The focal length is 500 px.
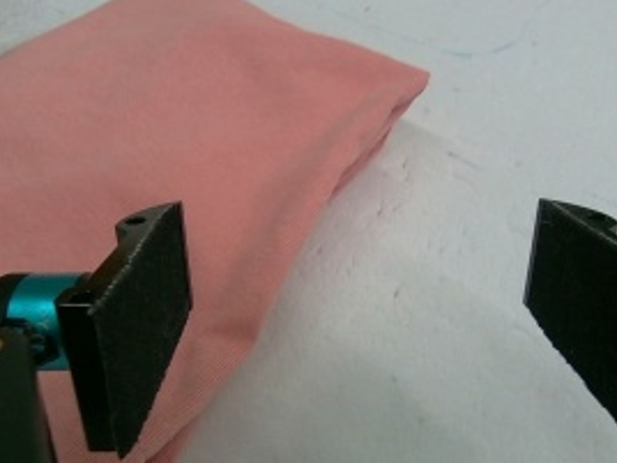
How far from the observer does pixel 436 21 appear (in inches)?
10.15

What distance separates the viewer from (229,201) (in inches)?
6.49

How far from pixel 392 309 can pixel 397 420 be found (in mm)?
34

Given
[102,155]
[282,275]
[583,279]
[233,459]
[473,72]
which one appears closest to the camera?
[583,279]

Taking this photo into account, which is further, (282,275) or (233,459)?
(282,275)

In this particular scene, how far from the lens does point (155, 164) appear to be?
17.5cm

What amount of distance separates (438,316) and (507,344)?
21 mm

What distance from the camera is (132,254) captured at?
0.262 feet

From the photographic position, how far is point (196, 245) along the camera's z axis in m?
0.154

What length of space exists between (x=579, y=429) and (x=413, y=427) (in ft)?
0.148

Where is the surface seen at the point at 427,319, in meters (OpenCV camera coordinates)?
(0.036, 0.027, 0.153)

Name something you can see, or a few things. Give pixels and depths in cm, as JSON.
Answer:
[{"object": "cloth", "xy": [111, 120], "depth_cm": 18.9}]

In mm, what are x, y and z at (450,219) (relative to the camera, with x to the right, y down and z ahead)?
(51, -4, 178)

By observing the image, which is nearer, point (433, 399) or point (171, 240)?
point (171, 240)

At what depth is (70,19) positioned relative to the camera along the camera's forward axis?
0.250m

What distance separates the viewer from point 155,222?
0.294 ft

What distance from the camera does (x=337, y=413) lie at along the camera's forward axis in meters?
0.135

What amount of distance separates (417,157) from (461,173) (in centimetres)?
1.8
